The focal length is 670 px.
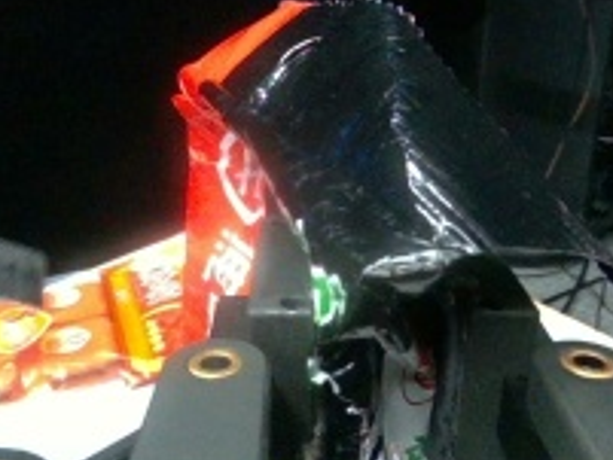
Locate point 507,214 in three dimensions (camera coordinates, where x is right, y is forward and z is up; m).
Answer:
(0.025, 0.083, 0.002)

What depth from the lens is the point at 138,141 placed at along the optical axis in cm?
137.5

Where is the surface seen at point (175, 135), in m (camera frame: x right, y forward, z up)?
(-0.285, 1.433, 0.205)

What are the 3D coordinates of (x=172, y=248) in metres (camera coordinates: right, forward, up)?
(-0.142, 0.699, -0.019)

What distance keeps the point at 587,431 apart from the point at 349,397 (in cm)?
2.9

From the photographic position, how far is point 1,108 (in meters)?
1.17

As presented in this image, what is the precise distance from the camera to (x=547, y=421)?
68mm

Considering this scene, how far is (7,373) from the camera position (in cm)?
51.0

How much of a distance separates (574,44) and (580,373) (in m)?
1.56

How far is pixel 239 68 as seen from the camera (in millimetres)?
133

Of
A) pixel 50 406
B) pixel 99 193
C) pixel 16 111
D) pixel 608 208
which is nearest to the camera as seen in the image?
pixel 50 406

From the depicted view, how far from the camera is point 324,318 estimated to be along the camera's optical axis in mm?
80

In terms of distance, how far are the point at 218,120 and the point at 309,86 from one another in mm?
25

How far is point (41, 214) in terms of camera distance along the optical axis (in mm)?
1288

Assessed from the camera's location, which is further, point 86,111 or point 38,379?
point 86,111

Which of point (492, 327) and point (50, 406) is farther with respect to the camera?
point (50, 406)

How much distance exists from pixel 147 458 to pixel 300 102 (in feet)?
0.22

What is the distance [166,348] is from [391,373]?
0.48m

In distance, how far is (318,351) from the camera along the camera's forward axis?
8.0 centimetres

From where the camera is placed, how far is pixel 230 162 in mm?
129

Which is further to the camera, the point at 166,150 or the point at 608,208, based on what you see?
the point at 608,208

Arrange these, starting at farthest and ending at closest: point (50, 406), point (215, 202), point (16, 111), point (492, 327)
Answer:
point (16, 111), point (50, 406), point (215, 202), point (492, 327)

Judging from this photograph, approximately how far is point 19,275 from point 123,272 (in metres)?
0.37
